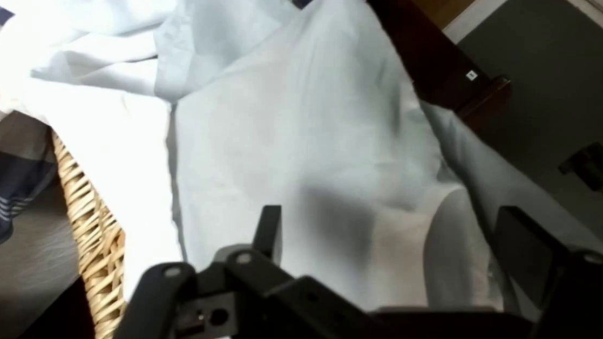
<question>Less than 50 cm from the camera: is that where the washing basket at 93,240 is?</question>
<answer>Yes</answer>
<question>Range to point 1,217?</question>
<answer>48.5 cm</answer>
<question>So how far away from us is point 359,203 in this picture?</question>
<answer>17.5 cm</answer>
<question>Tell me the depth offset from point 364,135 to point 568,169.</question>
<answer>20.0 cm</answer>
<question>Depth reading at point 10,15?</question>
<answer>26.6 cm</answer>
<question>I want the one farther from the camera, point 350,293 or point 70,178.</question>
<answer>Point 70,178</answer>
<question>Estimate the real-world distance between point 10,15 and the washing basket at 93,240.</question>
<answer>21.1 cm</answer>
